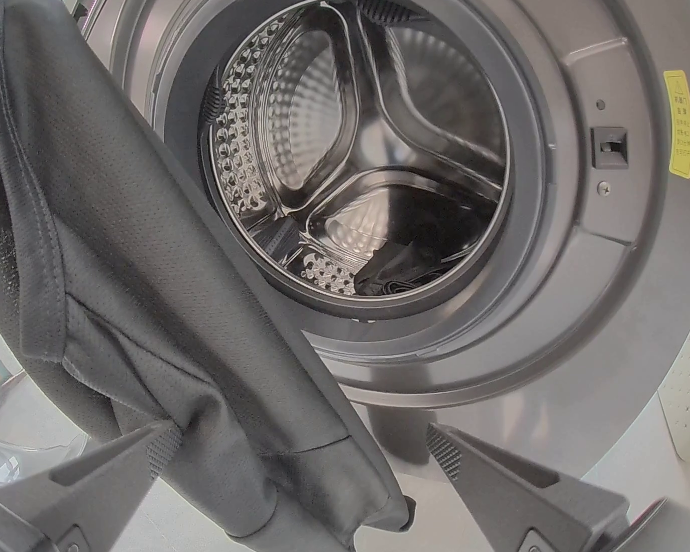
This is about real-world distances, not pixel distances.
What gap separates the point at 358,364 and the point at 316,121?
397 mm

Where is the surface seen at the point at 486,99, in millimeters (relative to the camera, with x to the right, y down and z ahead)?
(213, -255, 325)

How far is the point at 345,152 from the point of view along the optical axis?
1.395ft

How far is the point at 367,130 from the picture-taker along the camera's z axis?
0.390 meters

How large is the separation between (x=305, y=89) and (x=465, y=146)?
28.0 cm

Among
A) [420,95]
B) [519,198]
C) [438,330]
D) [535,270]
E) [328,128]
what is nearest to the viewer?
[519,198]

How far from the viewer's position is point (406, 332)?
228 millimetres

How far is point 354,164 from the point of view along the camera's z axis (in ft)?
1.425

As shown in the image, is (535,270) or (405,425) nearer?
(535,270)

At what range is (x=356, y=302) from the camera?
1.027ft

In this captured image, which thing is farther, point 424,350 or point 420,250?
point 420,250

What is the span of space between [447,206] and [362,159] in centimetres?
16.2

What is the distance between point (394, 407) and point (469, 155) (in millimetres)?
370

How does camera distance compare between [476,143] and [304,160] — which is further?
[304,160]

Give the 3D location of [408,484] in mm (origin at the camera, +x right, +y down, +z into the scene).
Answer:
(121, 344, 362)

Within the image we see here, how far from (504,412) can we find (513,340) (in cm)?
9.0

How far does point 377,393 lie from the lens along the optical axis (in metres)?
0.276

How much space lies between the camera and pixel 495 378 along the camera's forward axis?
206 millimetres

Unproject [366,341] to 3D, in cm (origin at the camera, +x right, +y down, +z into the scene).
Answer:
(2.2, 6.3, 25.0)

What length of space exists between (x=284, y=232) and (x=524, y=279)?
42.5cm

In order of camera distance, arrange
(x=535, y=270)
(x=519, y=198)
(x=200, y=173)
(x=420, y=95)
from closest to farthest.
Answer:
(x=519, y=198) → (x=535, y=270) → (x=200, y=173) → (x=420, y=95)

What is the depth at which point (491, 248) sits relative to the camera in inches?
7.95

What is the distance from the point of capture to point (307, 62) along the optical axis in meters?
0.367
